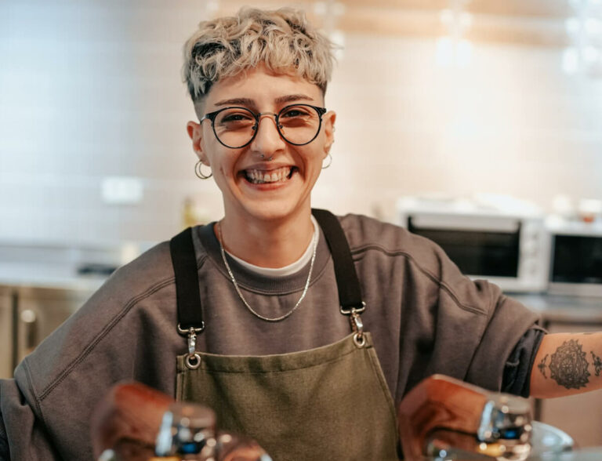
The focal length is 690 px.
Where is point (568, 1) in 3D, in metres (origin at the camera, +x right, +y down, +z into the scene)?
(1.22, -1.04, 3.15)

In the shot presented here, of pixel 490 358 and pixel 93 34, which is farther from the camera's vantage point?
pixel 93 34

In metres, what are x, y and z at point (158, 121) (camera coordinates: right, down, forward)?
(-0.67, -0.51, 3.28)

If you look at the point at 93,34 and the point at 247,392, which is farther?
the point at 93,34

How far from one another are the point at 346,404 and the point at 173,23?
2.44 metres

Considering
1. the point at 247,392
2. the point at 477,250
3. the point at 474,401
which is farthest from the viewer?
the point at 477,250

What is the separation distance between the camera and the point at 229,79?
49.4 inches

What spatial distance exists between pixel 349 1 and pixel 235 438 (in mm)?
2813

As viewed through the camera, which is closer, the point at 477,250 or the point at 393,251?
the point at 393,251

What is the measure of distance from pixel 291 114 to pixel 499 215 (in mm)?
1760

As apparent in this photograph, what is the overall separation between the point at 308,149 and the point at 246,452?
0.74m

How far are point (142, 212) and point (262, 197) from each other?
216 centimetres

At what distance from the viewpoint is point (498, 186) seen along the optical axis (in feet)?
10.7

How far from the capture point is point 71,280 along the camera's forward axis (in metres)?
2.89

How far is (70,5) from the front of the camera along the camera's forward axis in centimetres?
325

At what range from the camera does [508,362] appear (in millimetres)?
1284

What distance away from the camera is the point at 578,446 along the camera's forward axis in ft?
2.68

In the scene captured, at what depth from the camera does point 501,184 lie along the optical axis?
3.25 m

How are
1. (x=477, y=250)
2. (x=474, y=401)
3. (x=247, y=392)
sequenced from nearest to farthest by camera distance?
(x=474, y=401), (x=247, y=392), (x=477, y=250)

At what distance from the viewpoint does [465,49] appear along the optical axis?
318 cm

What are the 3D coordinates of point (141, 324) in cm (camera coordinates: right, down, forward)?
(-29, 17, 127)

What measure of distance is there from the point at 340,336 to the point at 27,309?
1908 mm

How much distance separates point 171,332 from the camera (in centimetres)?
127
